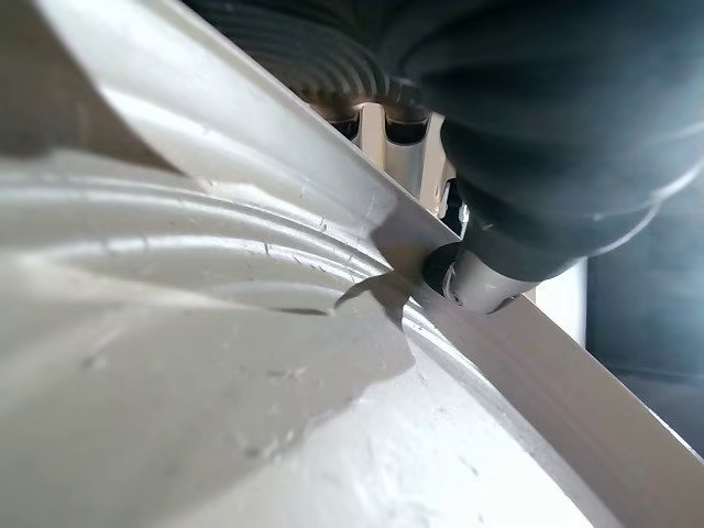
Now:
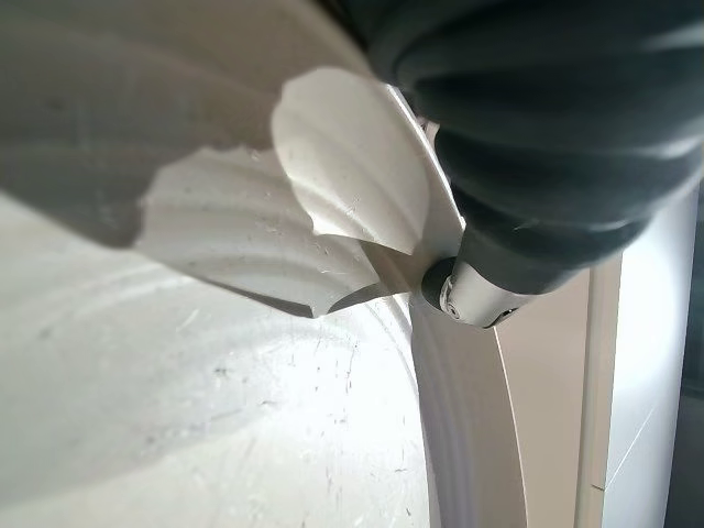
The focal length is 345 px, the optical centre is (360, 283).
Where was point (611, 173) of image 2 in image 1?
on the gripper
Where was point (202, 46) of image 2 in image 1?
out of view
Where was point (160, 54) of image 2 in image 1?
out of view
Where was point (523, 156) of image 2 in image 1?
on the gripper
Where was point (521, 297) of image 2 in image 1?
on the gripper
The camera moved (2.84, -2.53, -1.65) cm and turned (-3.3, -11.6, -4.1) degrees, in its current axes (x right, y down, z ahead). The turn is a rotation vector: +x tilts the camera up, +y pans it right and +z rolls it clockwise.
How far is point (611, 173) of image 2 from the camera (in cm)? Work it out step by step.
Match in image 1: it moves with the camera, so can't triangulate
Depth by eye ≈ 5.1 cm
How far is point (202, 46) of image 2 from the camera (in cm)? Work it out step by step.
Match in image 1: out of view, so can't triangulate
Depth by eye ≈ 6.9 cm
